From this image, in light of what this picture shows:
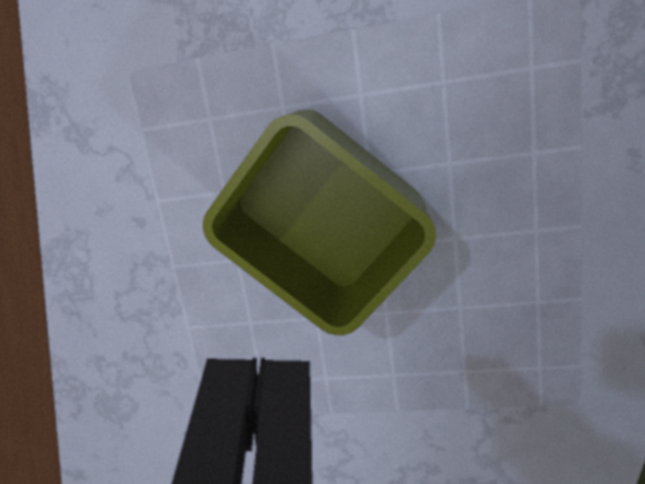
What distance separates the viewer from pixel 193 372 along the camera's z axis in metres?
0.415

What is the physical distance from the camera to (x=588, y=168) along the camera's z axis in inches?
12.98

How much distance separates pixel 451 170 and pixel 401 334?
0.134 meters

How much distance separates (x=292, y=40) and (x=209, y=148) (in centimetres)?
9.8

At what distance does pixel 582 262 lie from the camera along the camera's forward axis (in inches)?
13.79

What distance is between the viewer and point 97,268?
15.48 inches

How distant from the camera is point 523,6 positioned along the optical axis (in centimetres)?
30.2

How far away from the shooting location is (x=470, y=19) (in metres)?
0.307

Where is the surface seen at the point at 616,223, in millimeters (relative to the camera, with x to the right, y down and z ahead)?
(202, -13, 339)

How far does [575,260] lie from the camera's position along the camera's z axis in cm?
35.0

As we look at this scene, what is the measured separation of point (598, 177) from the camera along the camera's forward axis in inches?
13.03

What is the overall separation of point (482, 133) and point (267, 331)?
0.224 meters

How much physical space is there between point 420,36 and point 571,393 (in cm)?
29.1

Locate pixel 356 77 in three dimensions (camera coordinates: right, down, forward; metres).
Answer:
(0.023, -0.114, 0.325)
